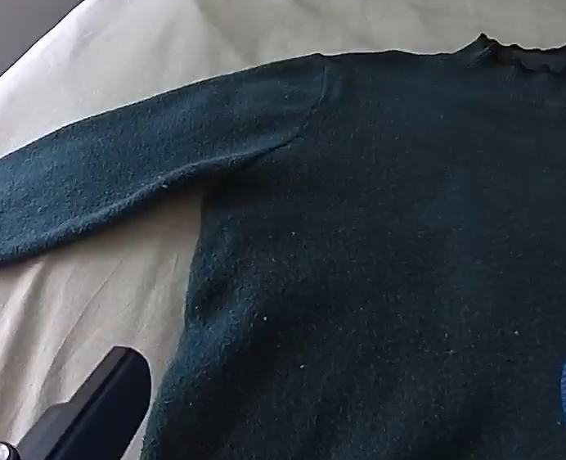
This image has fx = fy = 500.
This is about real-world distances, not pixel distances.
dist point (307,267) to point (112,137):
18.0 cm
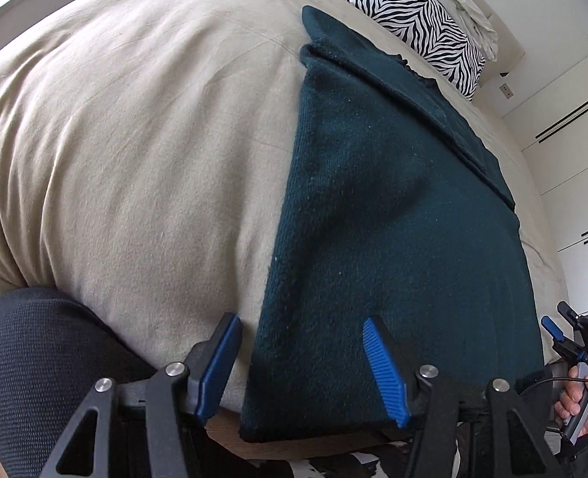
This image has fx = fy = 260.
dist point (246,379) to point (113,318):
6.6 cm
